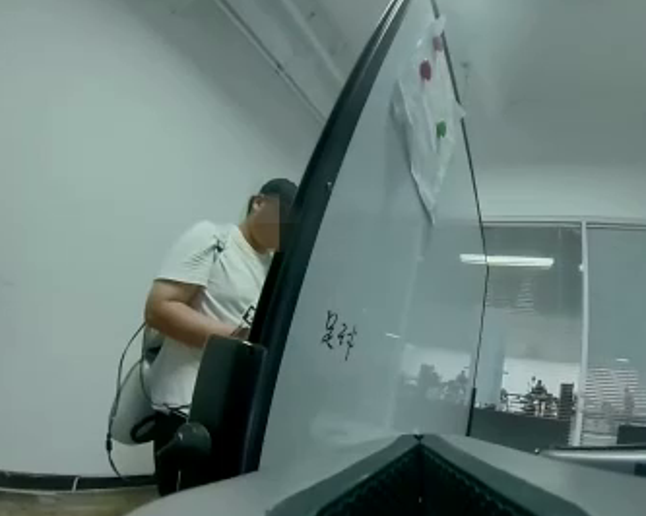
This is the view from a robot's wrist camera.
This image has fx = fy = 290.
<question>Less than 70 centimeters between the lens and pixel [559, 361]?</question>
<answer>No.</answer>
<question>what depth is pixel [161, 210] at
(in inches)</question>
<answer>71.0 inches.</answer>
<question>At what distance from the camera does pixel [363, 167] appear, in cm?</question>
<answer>23.8 centimeters.</answer>
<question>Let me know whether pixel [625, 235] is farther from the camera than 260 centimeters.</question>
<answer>No.</answer>
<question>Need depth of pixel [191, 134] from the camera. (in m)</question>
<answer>1.934 meters.</answer>
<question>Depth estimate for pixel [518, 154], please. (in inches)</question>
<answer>76.1 inches.</answer>
